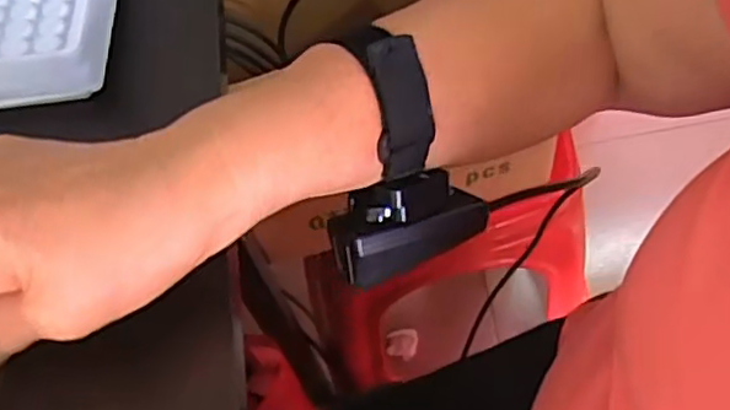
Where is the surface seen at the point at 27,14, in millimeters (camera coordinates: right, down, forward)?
(-160, -91, 373)

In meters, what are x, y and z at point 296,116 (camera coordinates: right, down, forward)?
(-0.026, -0.034, 0.294)

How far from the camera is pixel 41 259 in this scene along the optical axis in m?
0.25

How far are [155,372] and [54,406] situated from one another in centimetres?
4.0

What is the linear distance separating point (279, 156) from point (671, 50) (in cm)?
16.9

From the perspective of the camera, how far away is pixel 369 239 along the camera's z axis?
1.085 ft

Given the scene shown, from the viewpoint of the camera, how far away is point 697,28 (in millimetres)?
297

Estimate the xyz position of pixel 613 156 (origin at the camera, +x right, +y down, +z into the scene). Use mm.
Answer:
(204, -39, 609)

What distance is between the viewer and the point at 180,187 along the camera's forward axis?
27.1 centimetres

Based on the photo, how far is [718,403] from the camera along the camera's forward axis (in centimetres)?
21.5

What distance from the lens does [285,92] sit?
0.30m

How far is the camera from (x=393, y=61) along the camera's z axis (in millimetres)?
308

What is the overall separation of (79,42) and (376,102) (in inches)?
5.89

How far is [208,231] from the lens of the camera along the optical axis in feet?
0.92

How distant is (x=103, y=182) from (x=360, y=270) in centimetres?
11.7

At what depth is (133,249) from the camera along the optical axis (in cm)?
26.6
